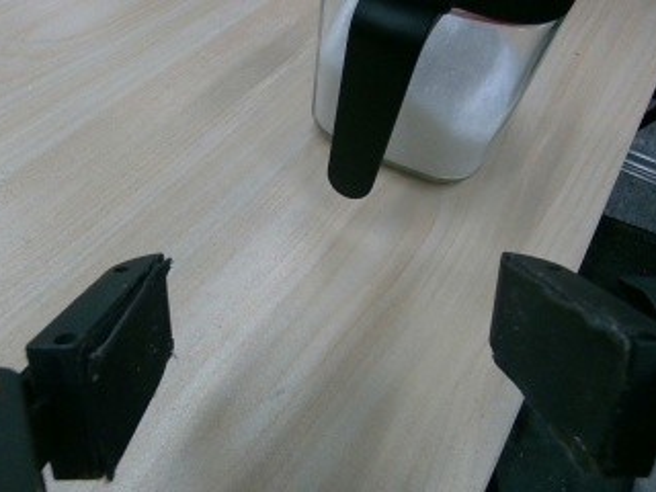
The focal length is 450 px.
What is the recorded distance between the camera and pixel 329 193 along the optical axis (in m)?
0.171

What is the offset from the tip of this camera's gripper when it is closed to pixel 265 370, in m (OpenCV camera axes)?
(-0.020, 0.029, 0.018)

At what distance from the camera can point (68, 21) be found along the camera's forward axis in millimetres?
218

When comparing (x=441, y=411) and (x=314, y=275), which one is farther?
(x=314, y=275)

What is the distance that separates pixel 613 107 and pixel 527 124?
0.156 feet

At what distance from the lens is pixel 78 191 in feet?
0.527

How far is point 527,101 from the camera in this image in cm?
21.4

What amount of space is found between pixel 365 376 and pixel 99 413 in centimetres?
8.6

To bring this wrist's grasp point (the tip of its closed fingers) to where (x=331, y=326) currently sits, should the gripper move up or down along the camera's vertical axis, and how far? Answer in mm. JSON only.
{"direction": "down", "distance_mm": 18}

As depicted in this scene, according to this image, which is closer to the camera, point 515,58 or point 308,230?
point 515,58

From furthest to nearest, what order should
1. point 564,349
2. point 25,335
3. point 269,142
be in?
point 269,142 > point 25,335 > point 564,349

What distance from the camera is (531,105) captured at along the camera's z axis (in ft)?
0.696

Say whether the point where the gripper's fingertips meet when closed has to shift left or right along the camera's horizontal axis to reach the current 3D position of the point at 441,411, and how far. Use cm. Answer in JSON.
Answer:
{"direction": "right", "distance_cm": 3.1}

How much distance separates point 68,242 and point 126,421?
100 mm

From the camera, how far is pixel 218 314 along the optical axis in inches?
5.51

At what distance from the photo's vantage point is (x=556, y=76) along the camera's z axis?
0.227 meters

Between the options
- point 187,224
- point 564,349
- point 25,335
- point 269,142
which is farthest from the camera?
point 269,142

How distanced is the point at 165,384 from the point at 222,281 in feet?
0.121

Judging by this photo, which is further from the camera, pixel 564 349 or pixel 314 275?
pixel 314 275

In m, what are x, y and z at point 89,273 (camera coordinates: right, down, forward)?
(-0.080, 0.009, 0.143)

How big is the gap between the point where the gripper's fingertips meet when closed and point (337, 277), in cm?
3.8

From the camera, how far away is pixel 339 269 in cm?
15.4

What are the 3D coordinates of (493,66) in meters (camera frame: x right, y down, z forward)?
(0.048, -0.052, 0.133)

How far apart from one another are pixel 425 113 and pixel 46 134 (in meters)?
0.150

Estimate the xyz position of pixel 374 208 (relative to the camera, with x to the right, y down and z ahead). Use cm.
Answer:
(1.7, -1.4, 17.0)

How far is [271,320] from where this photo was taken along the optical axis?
14.1 cm

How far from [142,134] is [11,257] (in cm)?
6.9
